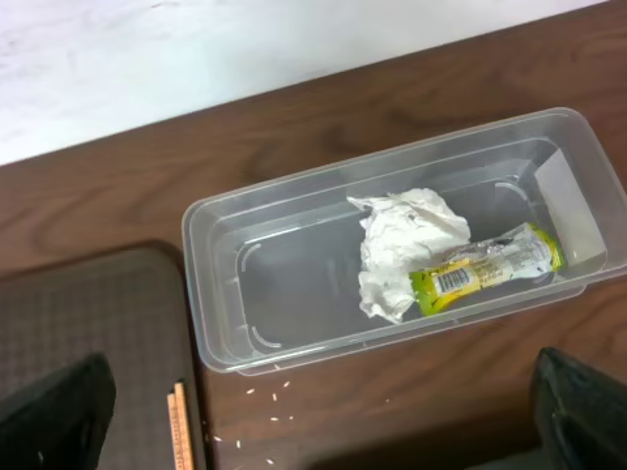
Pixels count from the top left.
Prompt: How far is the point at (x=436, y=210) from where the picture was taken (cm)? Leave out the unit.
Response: 37.8

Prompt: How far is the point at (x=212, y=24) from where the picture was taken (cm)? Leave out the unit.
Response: 37.7

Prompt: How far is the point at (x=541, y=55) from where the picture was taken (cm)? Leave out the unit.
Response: 45.4

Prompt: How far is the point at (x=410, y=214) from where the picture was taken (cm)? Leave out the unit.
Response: 37.8

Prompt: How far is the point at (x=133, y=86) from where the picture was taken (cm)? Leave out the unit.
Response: 42.4

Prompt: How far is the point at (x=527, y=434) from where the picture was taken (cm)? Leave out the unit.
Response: 34.9

